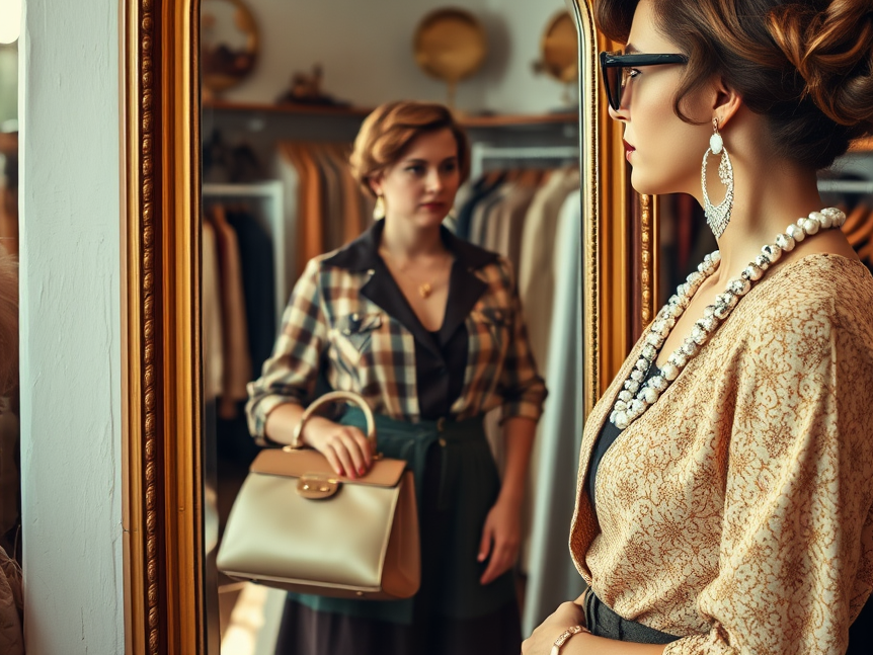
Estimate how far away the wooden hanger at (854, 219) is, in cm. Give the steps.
Endpoints: (867, 204), (844, 232)
True size ≈ 9.3 cm
Size in pixels = √((867 − 844)² + (232 − 204)²) = 36 px
Focal length ≈ 990 px
Distance from the camera = focal length × true size / size in pixels = 990 × 9.3 / 36 = 255.8 cm
